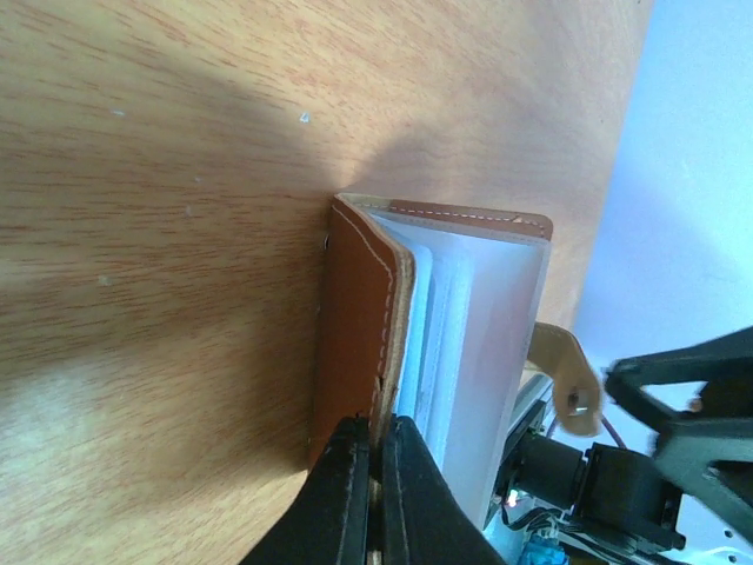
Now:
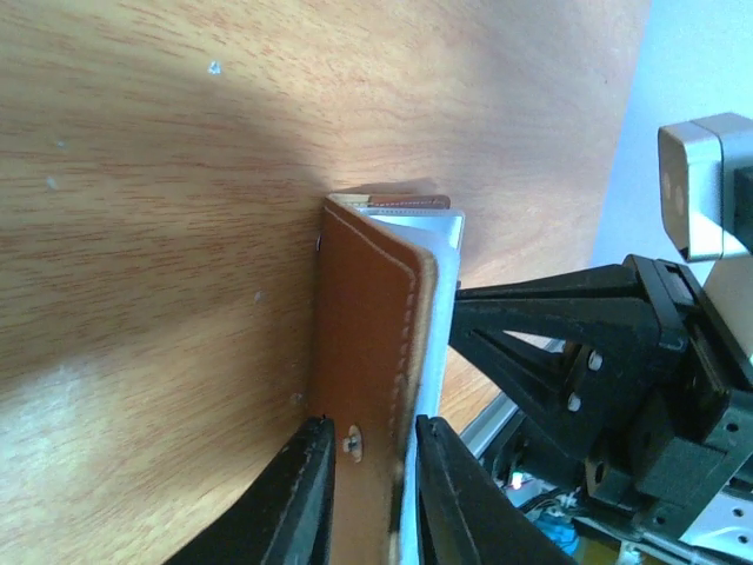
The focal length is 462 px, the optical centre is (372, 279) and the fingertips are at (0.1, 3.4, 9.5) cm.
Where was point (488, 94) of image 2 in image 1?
[504, 134]
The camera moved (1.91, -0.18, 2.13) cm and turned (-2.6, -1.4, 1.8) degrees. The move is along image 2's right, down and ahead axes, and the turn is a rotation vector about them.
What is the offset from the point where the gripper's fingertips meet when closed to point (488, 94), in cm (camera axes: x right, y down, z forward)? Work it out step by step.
In image 1: (504, 134)
Lens distortion: small
Without the rotation = (504, 134) rotated by (2.6, 1.4, -1.8) degrees = (513, 105)
Disparity in x = 513 − 488 = 25 px
Pixels from centre = 513 − 372 = 141 px
Depth = (focal length × move right − pixels from centre × move ahead) ÷ disparity = (462 × 1.91 − 141 × 2.13) ÷ 25 = (882.42 − 300.33) ÷ 25 = 582.09 ÷ 25 = 23.3 cm
Right of the camera = (x − centre x) × depth ÷ focal length = (488 − 372) × 23.3 ÷ 462 = 5.9 cm
Down from the camera = (y − centre y) × depth ÷ focal length = (94 − 279) × 23.3 ÷ 462 = -9.3 cm
From the fingertips = (right, down, depth) − fingertips = (5.9, -9.3, 23.3) − (0.1, 3.4, 9.5) = (5.8, -12.7, 13.8) cm
Would closing now pinch that exact spot? no
